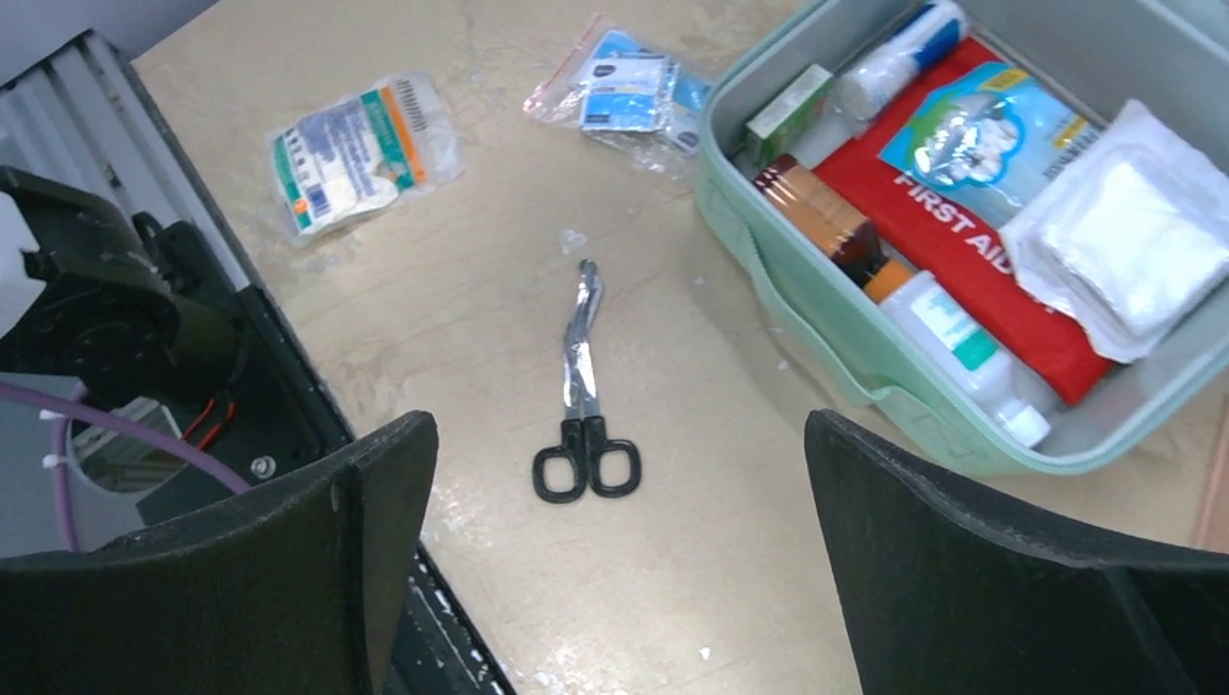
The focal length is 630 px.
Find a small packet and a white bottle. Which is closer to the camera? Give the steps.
Small packet: pixel (364, 155), depth ≈ 42.1 cm
White bottle: pixel (919, 307), depth ≈ 31.6 cm
Depths: 31.6 < 42.1
Closer: white bottle
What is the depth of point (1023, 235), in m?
0.327
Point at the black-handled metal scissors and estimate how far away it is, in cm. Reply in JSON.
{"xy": [586, 445], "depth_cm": 36.7}
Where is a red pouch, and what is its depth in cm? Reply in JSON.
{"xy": [945, 239], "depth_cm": 35.2}
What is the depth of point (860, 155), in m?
0.372
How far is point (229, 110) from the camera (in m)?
0.454
